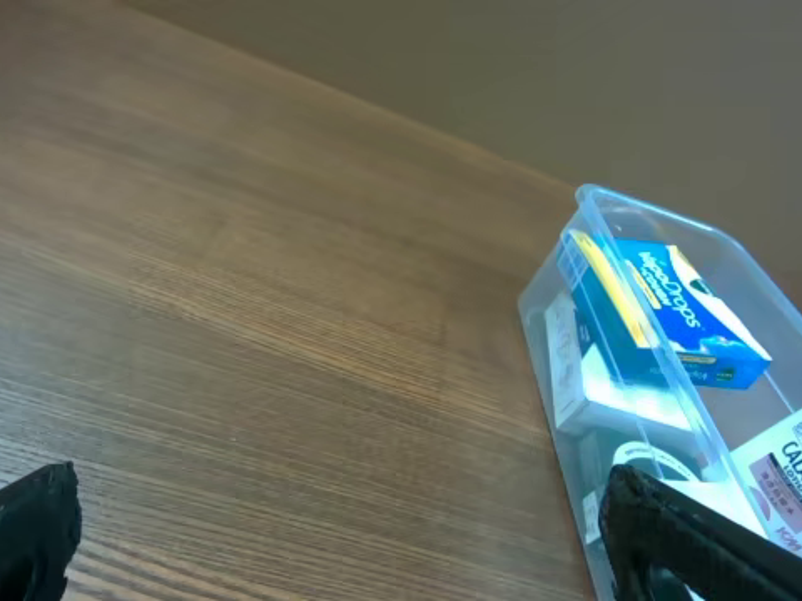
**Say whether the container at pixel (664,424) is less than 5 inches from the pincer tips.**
No

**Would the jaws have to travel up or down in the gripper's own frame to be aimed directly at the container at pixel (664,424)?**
Down

